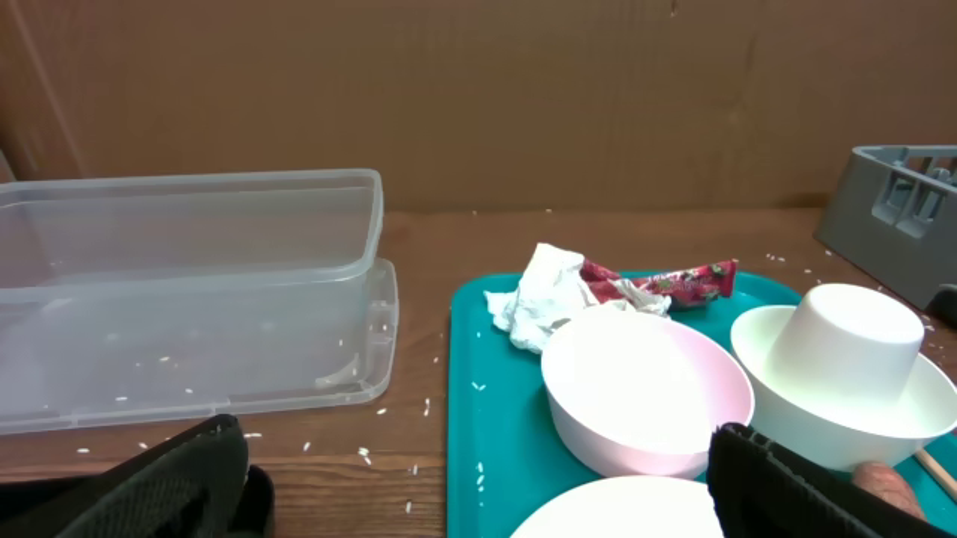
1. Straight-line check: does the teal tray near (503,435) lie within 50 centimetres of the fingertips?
yes
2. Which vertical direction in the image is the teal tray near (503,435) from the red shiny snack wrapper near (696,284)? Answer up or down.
down
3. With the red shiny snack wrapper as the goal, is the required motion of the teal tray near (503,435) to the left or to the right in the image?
right
